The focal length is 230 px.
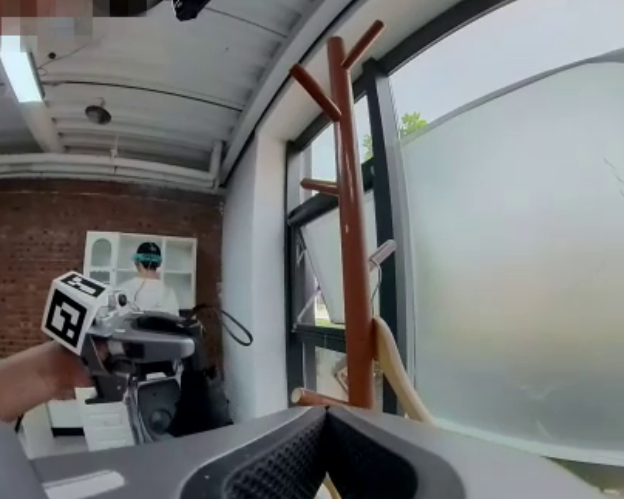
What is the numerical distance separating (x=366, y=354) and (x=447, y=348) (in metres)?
0.71

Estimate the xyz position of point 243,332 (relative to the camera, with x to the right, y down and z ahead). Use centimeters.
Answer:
(-52.6, 61.6, 164.9)

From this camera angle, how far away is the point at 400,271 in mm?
887

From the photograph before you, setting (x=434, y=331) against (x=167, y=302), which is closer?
(x=434, y=331)

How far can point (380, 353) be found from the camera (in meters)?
0.24

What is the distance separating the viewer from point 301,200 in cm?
180.3

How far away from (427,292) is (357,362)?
74.1 centimetres

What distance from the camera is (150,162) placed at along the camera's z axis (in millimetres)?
2018

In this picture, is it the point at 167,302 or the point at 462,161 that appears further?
the point at 167,302

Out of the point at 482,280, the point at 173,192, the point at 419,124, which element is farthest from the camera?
the point at 173,192

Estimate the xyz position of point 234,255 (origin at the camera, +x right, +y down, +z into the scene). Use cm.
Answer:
(-69.5, 4.5, 204.3)

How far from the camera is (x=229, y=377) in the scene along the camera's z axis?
2.00 metres

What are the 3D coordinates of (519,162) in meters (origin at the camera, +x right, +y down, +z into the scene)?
(0.676, -0.316, 0.604)

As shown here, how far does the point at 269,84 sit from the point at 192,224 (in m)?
1.64

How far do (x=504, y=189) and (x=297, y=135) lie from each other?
1.58 meters

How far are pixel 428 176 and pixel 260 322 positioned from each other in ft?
4.33

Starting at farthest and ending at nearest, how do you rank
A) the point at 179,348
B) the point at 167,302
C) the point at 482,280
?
the point at 167,302 → the point at 482,280 → the point at 179,348

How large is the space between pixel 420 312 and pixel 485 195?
1.698 feet

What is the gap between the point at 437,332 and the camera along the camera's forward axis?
2.595ft

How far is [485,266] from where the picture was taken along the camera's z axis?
677 millimetres

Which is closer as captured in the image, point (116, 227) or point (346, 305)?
point (346, 305)

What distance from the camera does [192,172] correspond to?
7.239 feet

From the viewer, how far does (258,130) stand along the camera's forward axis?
181.3 centimetres
